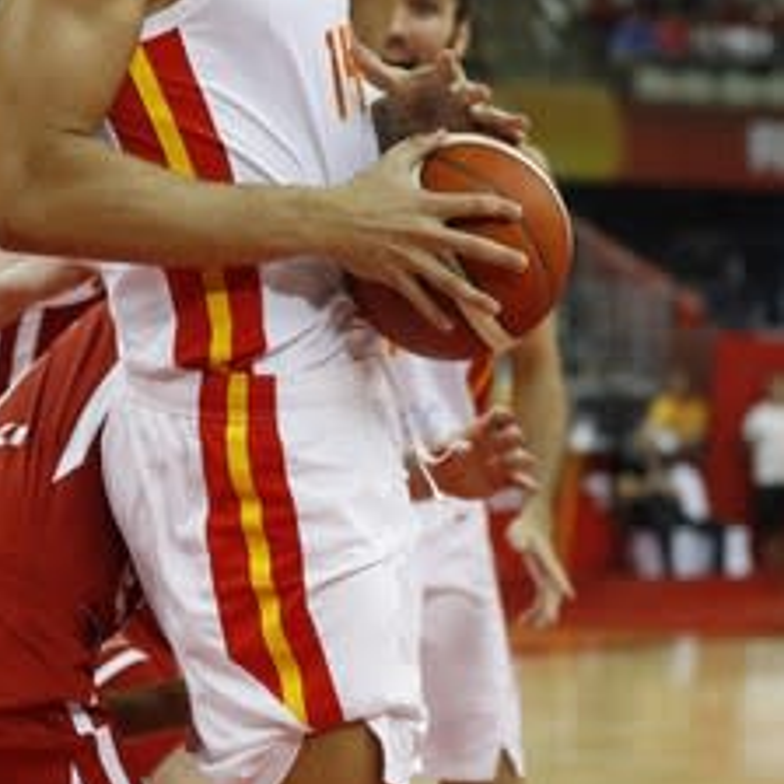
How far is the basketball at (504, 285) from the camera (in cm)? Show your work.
Edge pixels: (529, 152), (409, 353)
True span: about 30.1 cm
Span in pixels = sqrt((529 - 409)^2 + (353 - 152)^2) = 234 px
Focal length: about 2930 px
Depth = focal length * true span / span in pixels = 2930 * 30.1 / 234 = 376.9 cm
